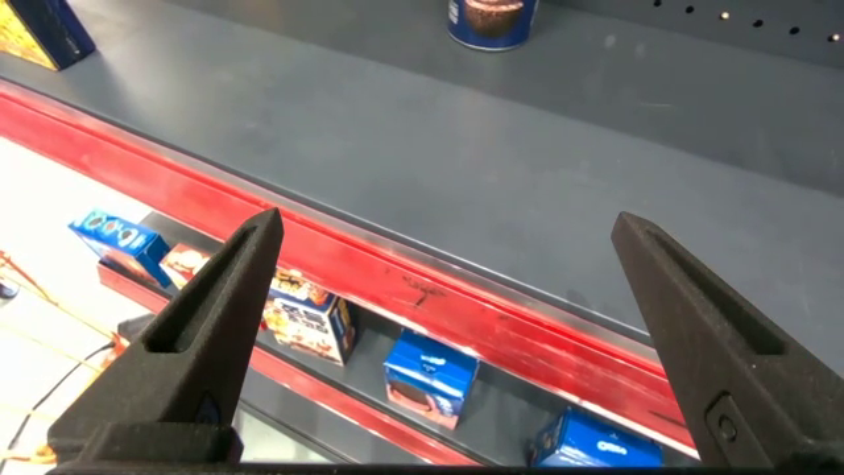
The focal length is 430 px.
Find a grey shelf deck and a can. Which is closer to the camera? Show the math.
Grey shelf deck: pixel (482, 153), depth ≈ 29.4 cm
Can: pixel (491, 24), depth ≈ 34.5 cm
Comparison: 29.4 < 34.5
Closer to the camera: grey shelf deck
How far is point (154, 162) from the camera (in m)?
0.287
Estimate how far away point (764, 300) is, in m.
0.240
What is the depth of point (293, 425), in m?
0.889
